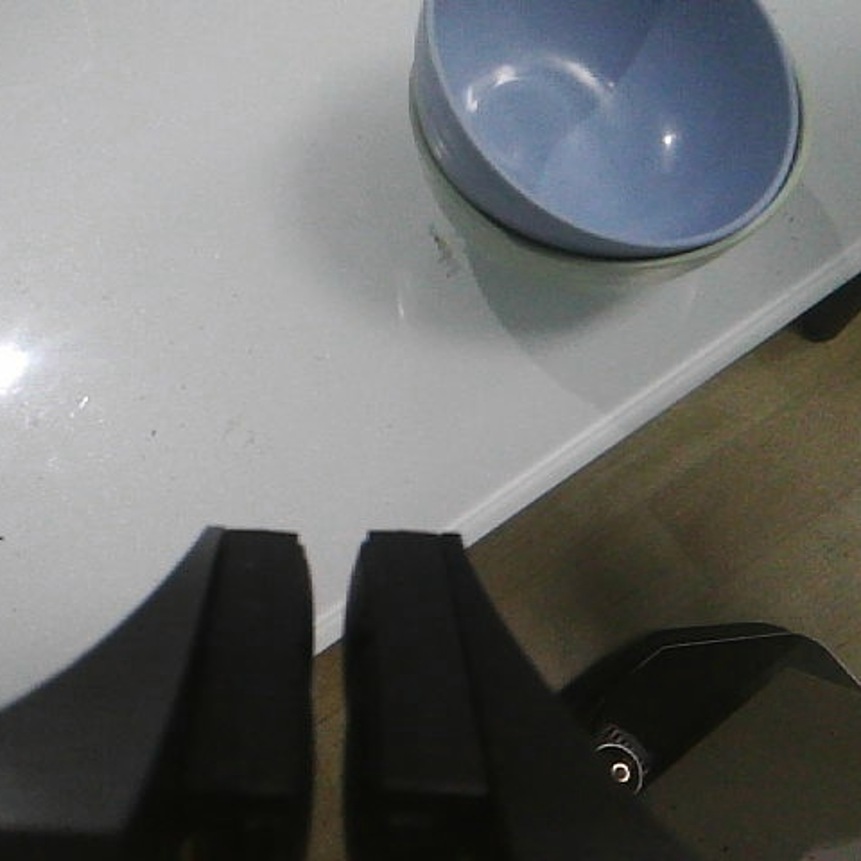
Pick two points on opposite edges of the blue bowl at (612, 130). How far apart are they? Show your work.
Actual span ≈ 12.7 cm
Edges: (422, 129), (799, 129)
Apparent span = 799 - 422 = 377 px
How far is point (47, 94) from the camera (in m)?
0.374
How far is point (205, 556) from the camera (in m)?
0.102
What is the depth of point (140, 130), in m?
0.366
